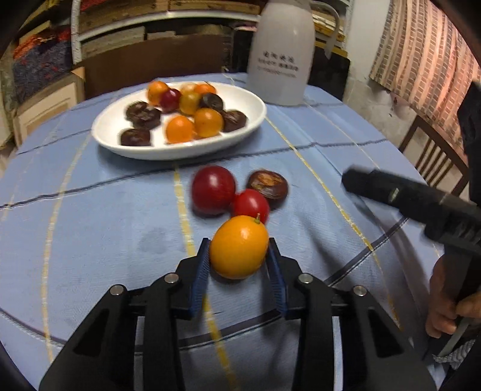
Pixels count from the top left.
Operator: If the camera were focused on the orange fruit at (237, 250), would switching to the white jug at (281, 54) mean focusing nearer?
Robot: No
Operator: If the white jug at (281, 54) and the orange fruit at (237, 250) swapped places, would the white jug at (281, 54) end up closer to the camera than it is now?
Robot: Yes
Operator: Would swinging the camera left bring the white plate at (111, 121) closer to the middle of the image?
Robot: Yes
